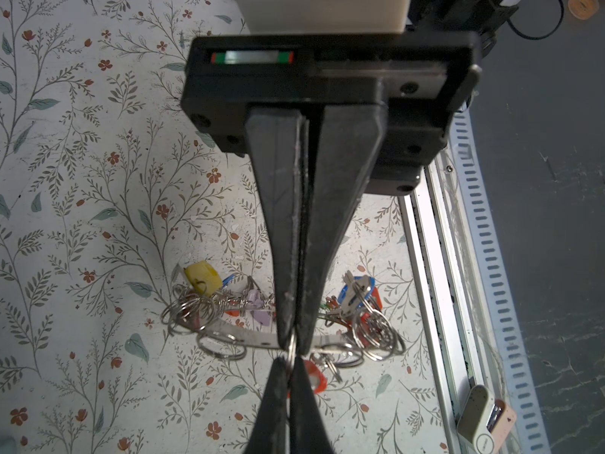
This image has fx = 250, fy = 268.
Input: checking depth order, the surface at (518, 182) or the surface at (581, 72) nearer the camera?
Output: surface at (518, 182)
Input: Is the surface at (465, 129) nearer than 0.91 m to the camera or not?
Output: yes
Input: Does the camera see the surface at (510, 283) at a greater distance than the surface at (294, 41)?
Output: yes
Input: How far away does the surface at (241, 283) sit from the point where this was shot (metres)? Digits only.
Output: 0.310
